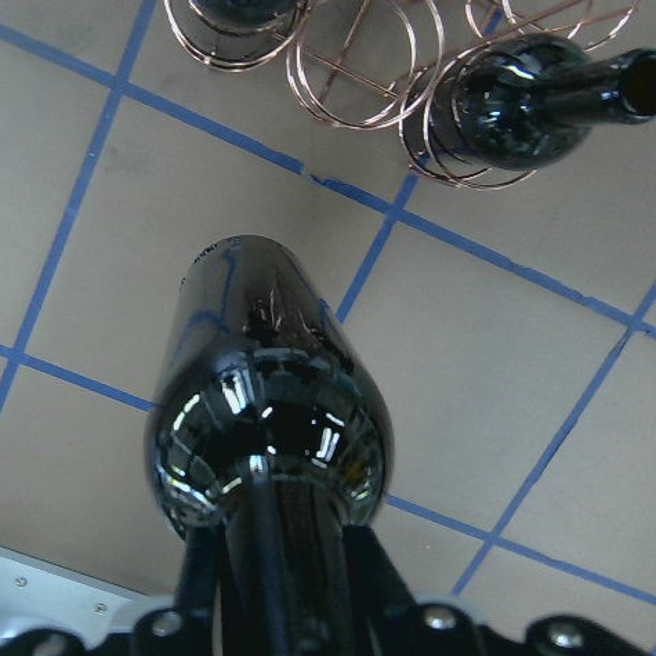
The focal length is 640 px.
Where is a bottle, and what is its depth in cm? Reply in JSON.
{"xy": [524, 100], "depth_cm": 32.1}
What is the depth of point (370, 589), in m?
0.12
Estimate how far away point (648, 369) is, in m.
0.56
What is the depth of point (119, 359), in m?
0.55
